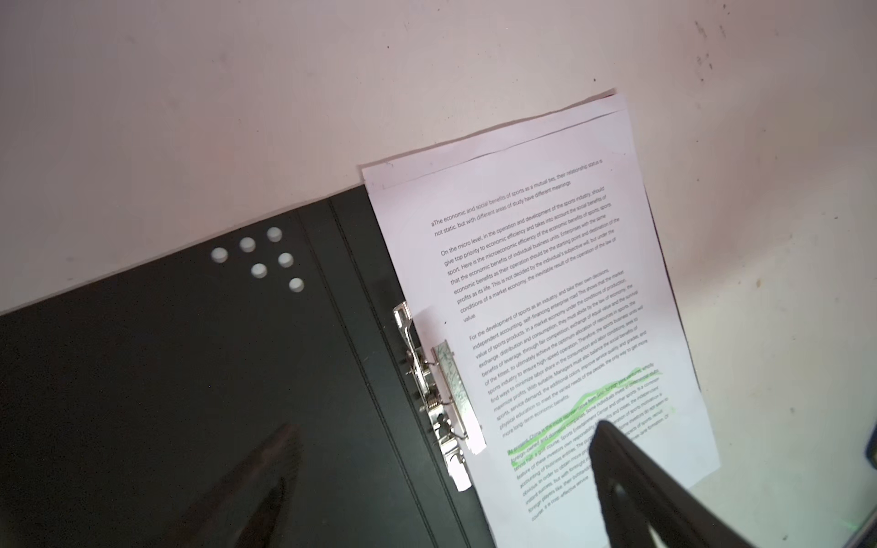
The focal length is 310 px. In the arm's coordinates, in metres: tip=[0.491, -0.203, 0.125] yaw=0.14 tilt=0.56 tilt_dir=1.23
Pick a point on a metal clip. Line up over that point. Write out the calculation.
Metal clip: pixel (426, 379)
Going straight down, the gripper lands at: (390, 358)
Error right in the image ≈ 0.024 m
Error up in the image ≈ -0.016 m
Image right, in the arm's axes = (cos(yaw), sin(yaw)) = (cos(0.14), sin(0.14)) = (0.990, 0.140)
Image up, in the arm's axes = (-sin(yaw), cos(yaw)) = (-0.140, 0.990)
Move = error right × image right + error up × image up = 0.024 × (0.990, 0.140) + (-0.016) × (-0.140, 0.990) = (0.026, -0.012) m
New position = tip + move = (0.491, -0.203) + (0.026, -0.012) = (0.517, -0.215) m
Distance to move = √(0.026² + (-0.012)²) = 0.029 m
Lined up to begin with (within 0.02 m)? 0.029 ≥ 0.02, so no
